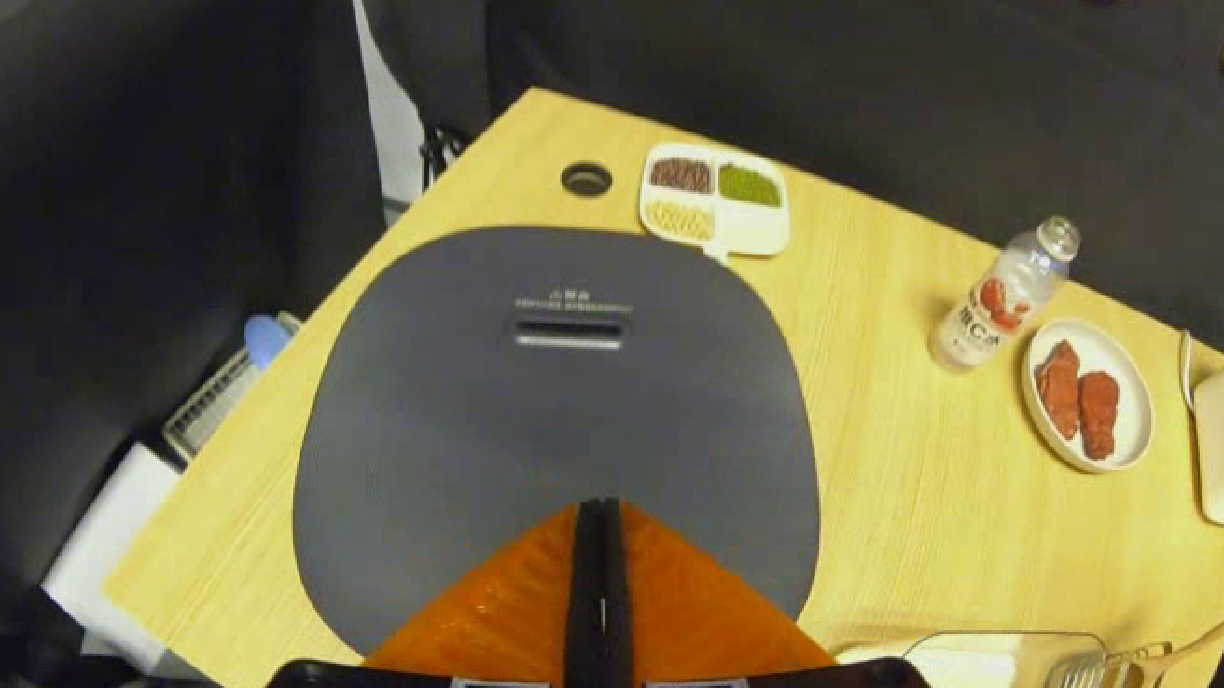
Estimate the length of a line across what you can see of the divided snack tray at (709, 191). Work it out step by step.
Actual span ≈ 16.8 cm
Opposite edges: (640, 188), (789, 217)
Span in the image = √((789 − 640)² + (217 − 188)²) = 152 px
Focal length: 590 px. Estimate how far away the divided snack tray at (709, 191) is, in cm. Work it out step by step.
Distance = focal length × actual span / span in the image = 590 × 16.8 / 152 = 65.2 cm
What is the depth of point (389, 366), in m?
0.23
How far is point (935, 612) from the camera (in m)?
0.34
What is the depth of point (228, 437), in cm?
41.4
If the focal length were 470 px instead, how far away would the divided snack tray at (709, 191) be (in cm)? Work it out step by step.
Distance = focal length × actual span / span in the image = 470 × 16.8 / 152 = 51.9 cm
